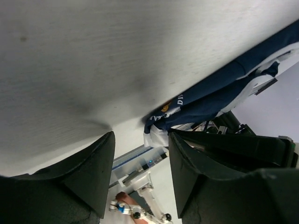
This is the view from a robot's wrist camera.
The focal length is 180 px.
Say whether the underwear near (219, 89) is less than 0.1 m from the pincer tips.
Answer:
yes
